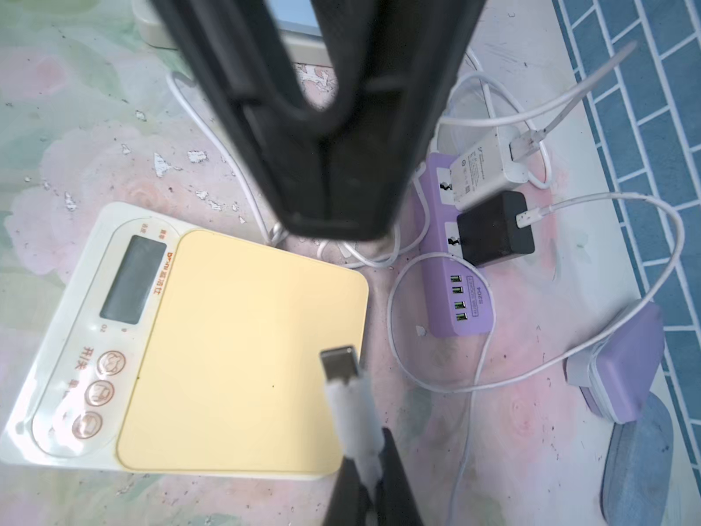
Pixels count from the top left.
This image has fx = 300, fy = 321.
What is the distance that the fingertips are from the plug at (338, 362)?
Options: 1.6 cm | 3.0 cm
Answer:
3.0 cm
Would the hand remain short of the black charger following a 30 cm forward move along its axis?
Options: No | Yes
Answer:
No
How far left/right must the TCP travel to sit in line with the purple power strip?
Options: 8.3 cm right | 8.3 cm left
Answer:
8.3 cm right
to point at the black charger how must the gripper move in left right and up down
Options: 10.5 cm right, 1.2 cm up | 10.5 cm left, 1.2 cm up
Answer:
10.5 cm right, 1.2 cm up
